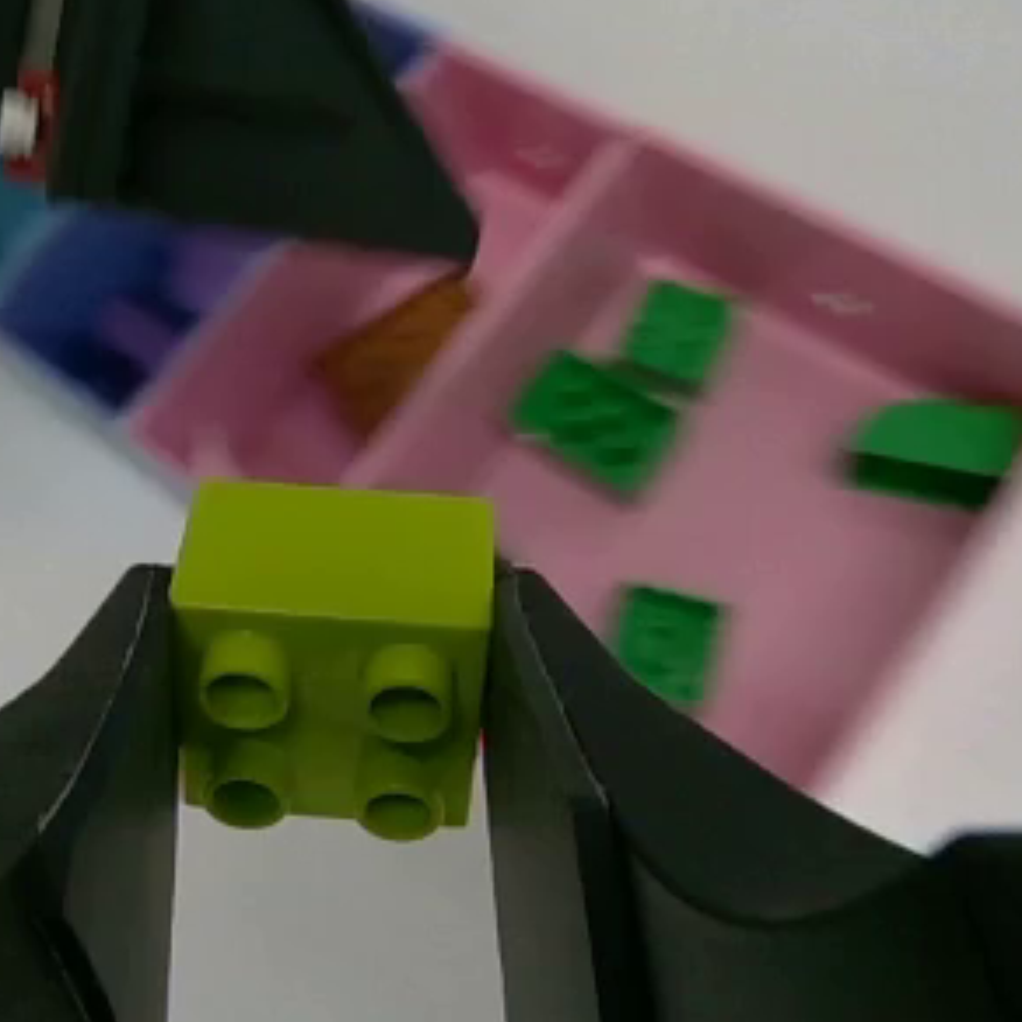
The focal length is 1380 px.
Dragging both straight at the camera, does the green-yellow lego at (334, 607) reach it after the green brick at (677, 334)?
no

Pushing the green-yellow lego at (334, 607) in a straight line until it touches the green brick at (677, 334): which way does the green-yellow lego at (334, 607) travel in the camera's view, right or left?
right

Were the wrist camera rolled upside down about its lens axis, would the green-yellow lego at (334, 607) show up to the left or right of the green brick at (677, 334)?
right

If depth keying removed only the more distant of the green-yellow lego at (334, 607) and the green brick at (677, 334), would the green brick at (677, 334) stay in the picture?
no

